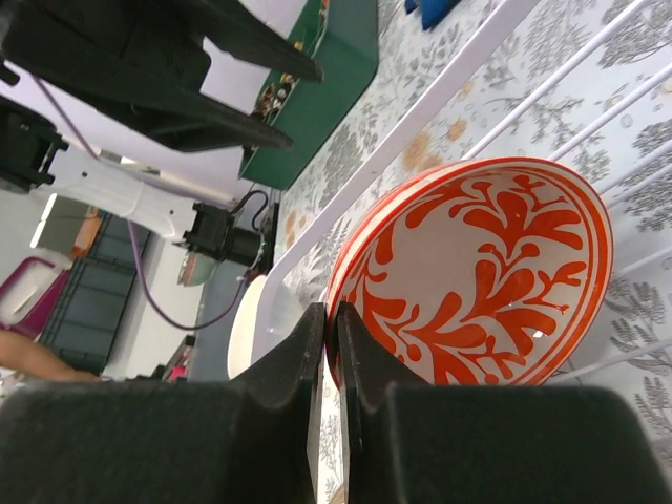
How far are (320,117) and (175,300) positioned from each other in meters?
2.282

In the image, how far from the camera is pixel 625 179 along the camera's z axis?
0.657ft

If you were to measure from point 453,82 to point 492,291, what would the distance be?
0.090m

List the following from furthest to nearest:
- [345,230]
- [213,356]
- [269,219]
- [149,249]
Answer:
[149,249] > [213,356] > [269,219] > [345,230]

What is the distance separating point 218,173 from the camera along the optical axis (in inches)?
38.69

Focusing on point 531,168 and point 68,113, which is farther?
point 68,113

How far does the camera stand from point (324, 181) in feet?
1.869

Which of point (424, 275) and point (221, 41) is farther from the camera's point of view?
point (221, 41)

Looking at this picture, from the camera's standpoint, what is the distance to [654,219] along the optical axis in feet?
0.598

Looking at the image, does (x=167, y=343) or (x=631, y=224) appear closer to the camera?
(x=631, y=224)

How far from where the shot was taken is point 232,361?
0.468 m

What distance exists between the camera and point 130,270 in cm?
250.6

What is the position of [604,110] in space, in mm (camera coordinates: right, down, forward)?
(146, -79, 222)

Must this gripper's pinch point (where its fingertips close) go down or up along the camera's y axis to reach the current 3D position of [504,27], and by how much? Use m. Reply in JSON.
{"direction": "up", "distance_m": 0.097}

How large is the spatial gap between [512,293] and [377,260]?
0.213 ft

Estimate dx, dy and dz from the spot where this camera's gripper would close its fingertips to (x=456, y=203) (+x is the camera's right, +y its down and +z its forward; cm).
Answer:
(4.8, -4.0, 1.2)

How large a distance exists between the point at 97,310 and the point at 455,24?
248.2cm

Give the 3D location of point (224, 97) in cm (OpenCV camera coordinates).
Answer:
(-22.3, -31.7, 81.6)

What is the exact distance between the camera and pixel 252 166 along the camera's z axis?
25.61 inches

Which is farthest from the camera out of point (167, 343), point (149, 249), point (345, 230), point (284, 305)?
point (149, 249)

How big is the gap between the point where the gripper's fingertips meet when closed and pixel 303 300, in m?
0.356

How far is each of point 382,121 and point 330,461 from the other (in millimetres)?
424

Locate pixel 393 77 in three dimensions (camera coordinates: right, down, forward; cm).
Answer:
(6.6, -20.9, 47.8)

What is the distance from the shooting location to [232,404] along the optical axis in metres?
0.033

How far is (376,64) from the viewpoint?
0.523m

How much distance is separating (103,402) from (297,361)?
0.189 ft

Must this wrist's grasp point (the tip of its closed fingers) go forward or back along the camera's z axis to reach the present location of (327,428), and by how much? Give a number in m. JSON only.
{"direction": "back", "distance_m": 0.065}
